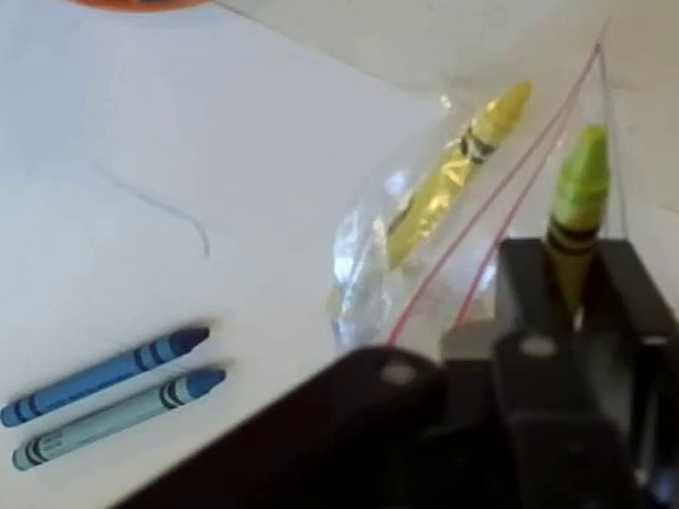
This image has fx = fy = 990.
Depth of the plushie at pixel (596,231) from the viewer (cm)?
Not in frame
The light blue crayon closer than the point at (58,119)?
No
Locate the pale sheet with one point.
(50,252)
In this image, is the yellow crayon at pixel (460,174) over 60 centimetres away from the camera?
No
